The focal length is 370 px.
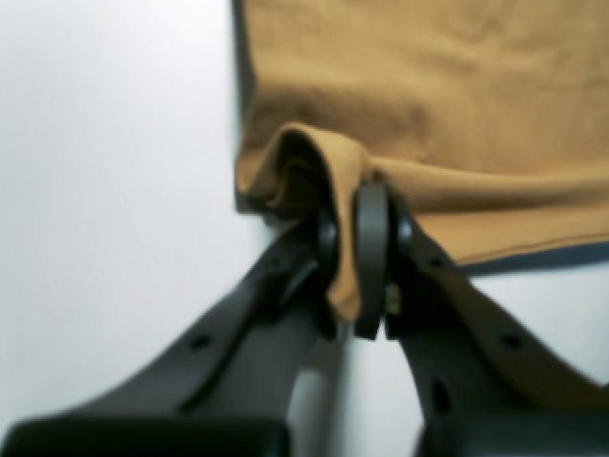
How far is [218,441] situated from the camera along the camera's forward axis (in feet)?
0.129

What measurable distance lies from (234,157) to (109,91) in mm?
37

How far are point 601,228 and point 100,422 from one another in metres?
0.246

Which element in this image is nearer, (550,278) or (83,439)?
(83,439)

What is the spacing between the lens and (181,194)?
0.394ft

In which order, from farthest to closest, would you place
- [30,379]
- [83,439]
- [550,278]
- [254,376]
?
[550,278] > [30,379] > [254,376] > [83,439]

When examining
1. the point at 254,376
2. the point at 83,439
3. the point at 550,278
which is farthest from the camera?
the point at 550,278

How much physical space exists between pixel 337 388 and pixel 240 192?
8.4 cm

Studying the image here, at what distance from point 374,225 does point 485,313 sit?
3.7 cm

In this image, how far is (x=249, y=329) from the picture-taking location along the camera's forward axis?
0.232ft

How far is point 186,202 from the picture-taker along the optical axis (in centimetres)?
12.1

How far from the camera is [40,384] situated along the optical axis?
11.4cm

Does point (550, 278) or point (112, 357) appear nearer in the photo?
point (112, 357)

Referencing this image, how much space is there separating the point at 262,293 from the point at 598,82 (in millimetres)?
234

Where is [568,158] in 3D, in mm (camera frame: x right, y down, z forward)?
(149, -40, 187)

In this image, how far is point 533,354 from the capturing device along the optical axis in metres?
0.056

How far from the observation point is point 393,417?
0.511 feet

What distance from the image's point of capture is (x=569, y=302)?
19.6 centimetres

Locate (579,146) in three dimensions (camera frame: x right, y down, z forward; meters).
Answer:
(0.158, -0.047, 0.189)

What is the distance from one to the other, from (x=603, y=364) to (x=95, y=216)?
295 millimetres

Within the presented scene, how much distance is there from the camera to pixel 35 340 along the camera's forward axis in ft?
0.368

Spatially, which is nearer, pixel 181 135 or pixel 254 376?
pixel 254 376

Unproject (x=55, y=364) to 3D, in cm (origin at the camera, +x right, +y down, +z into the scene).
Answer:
(-6.9, 3.8, 11.4)
